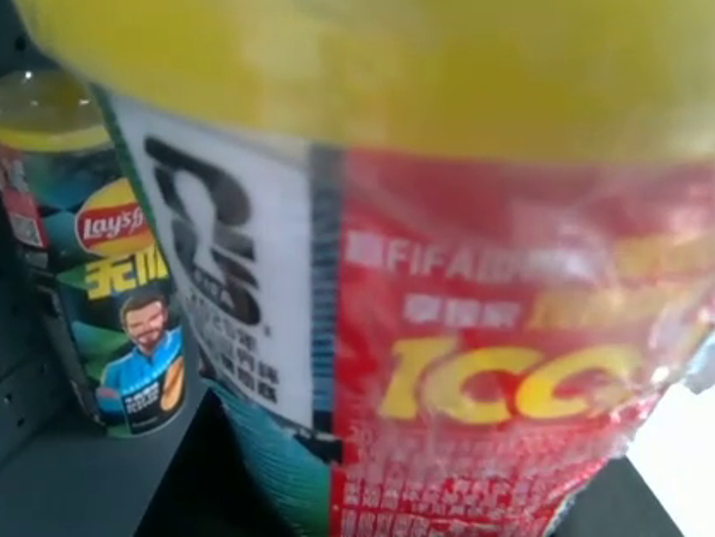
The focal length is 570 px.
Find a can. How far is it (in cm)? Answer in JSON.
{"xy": [88, 249], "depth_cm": 24.8}
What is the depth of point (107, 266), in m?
0.258
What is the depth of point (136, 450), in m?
0.339
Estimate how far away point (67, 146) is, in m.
0.217
